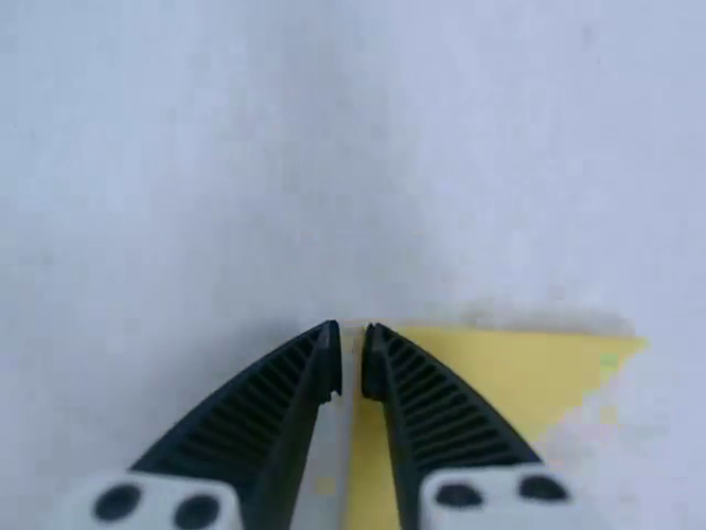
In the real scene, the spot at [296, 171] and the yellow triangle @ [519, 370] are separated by 8.9cm, point to point.
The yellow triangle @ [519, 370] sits 13.9cm from the camera.
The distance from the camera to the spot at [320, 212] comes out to 15.7cm.
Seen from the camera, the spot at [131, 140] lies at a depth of 17.6cm.
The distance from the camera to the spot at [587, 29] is 15.1cm.
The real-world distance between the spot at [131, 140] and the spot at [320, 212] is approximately 7.4cm.
